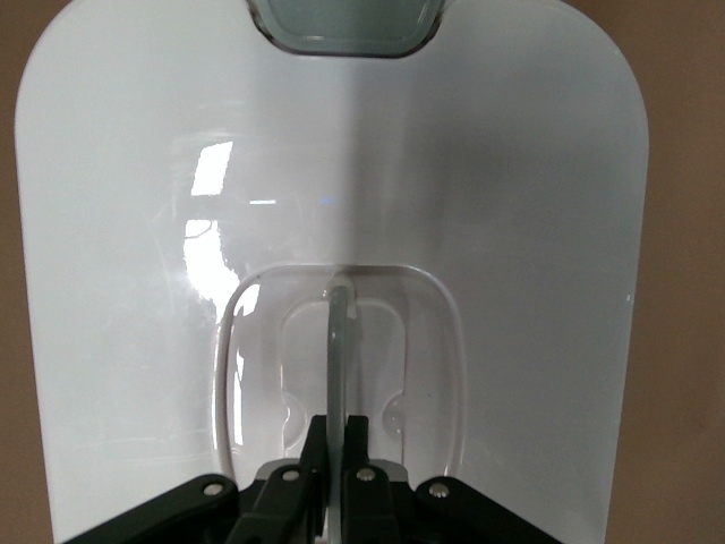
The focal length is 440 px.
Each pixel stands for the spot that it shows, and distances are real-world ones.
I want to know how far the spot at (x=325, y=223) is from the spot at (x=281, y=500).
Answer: 105 mm.
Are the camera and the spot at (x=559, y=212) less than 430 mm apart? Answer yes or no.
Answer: Yes.
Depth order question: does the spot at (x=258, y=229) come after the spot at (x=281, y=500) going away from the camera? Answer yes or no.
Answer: Yes.
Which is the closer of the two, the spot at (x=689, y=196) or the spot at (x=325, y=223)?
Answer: The spot at (x=325, y=223).
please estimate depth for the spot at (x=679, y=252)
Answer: 342 mm.
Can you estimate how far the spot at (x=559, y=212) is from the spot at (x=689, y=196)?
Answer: 222 mm.
